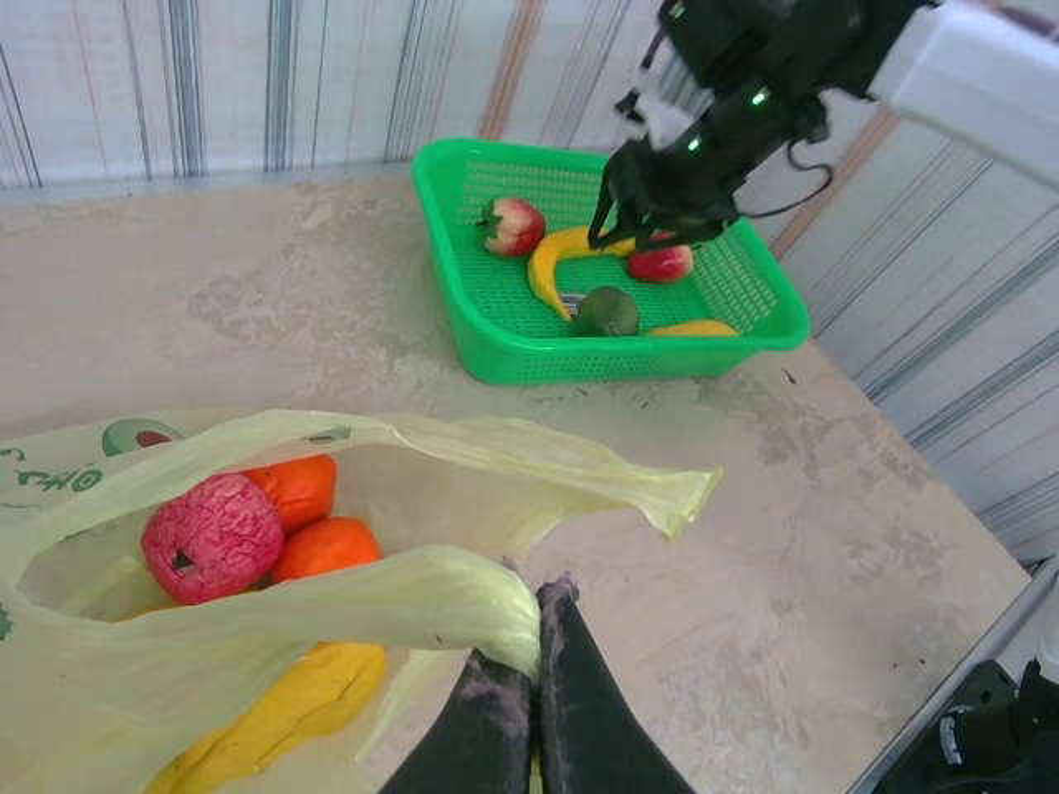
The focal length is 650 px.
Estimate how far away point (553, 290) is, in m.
0.651
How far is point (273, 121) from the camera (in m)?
0.640
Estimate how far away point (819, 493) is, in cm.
63.7
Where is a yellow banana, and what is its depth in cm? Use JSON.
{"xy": [568, 243], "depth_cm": 68.6}
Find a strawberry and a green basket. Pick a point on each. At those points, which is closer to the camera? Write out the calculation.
Strawberry: pixel (513, 224), depth ≈ 64.3 cm
Green basket: pixel (513, 339), depth ≈ 49.0 cm
Comparison: 49.0 < 64.3
Closer: green basket
